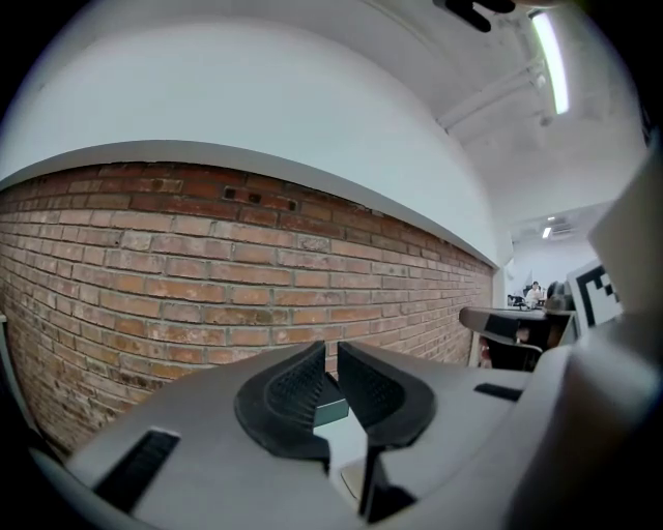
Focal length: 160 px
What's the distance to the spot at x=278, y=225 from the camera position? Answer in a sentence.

Judging by eye, the spot at x=278, y=225 is 46.3 cm from the camera.

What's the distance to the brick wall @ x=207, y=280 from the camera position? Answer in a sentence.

Judging by eye, the brick wall @ x=207, y=280 is 35.9 cm from the camera.

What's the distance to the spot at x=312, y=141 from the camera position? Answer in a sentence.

Judging by eye, the spot at x=312, y=141 is 37.5 cm from the camera.

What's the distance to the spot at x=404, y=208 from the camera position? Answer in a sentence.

Judging by eye, the spot at x=404, y=208 is 55.5 cm from the camera.

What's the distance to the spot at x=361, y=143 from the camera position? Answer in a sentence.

Judging by eye, the spot at x=361, y=143 is 46.2 cm from the camera.

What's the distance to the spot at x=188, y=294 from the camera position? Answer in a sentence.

Judging by eye, the spot at x=188, y=294 is 33.0 cm from the camera.

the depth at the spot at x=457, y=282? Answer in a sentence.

The camera is separated from the spot at x=457, y=282 by 103.0 cm.

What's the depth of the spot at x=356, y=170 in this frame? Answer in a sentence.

Measured from the camera, the spot at x=356, y=170 is 43.9 cm away.

